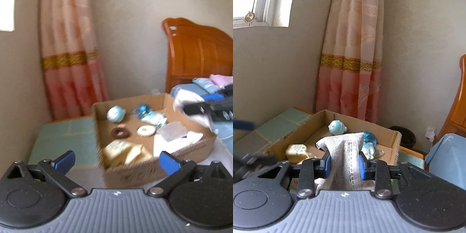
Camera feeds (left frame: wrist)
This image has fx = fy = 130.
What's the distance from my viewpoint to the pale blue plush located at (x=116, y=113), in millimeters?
382 mm
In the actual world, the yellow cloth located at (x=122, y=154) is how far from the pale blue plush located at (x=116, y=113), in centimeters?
14.9 cm
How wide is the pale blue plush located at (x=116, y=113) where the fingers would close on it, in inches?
2.0 in
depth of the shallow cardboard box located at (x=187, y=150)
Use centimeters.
22.0 cm
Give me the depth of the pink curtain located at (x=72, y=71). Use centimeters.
61.2 cm
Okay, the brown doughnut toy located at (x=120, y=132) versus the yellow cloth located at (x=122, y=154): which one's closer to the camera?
the yellow cloth
